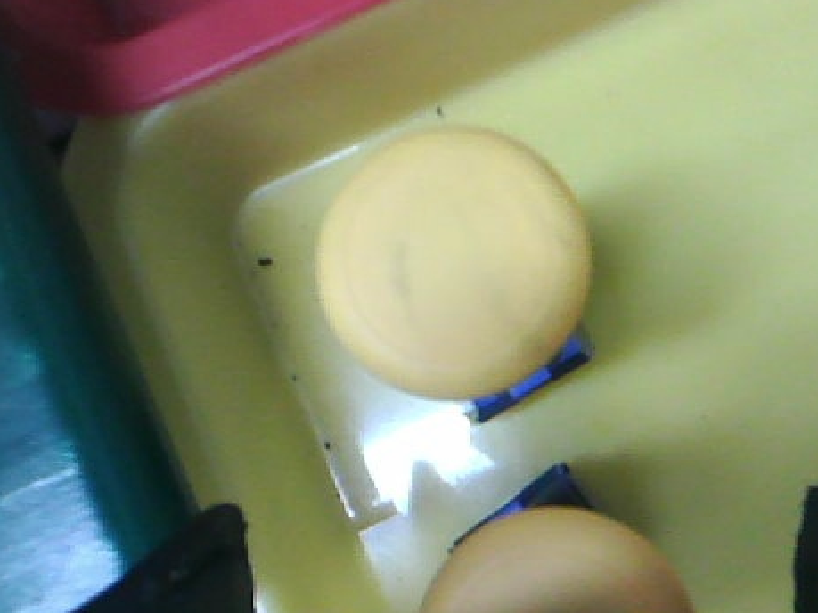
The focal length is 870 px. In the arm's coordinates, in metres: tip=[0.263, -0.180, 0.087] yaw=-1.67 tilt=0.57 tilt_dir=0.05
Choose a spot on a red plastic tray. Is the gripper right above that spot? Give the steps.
Red plastic tray: at (125, 11)
Where the gripper would land: (534, 564)
Error right in the picture ≈ -0.096 m
Error up in the picture ≈ 0.122 m
Picture right, in the arm's axes = (cos(yaw), sin(yaw)) = (cos(-1.67), sin(-1.67)) = (-0.099, -0.995)
Picture up, in the arm's axes = (-sin(yaw), cos(yaw)) = (0.995, -0.099)
Move = error right × picture right + error up × picture up = -0.096 × (-0.099, -0.995) + 0.122 × (0.995, -0.099) = (0.131, 0.083) m
Target = tip + move = (0.263, -0.180) + (0.131, 0.083) = (0.394, -0.097) m
Length of the move = √(0.131² + 0.083²) = 0.155 m
Lined up (within 0.02 m)? 0.155 ≥ 0.02, so no
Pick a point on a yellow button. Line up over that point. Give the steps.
Yellow button: at (455, 246)
Where the gripper would land: (534, 564)
Error right in the picture ≈ -0.008 m
Error up in the picture ≈ 0.042 m
Picture right, in the arm's axes = (cos(yaw), sin(yaw)) = (cos(-1.67), sin(-1.67)) = (-0.099, -0.995)
Picture up, in the arm's axes = (-sin(yaw), cos(yaw)) = (0.995, -0.099)
Move = error right × picture right + error up × picture up = -0.008 × (-0.099, -0.995) + 0.042 × (0.995, -0.099) = (0.043, 0.004) m
Target = tip + move = (0.263, -0.180) + (0.043, 0.004) = (0.306, -0.176) m
Length of the move = √(0.043² + 0.004²) = 0.043 m
Already lined up (within 0.02 m)? 0.043 ≥ 0.02, so no
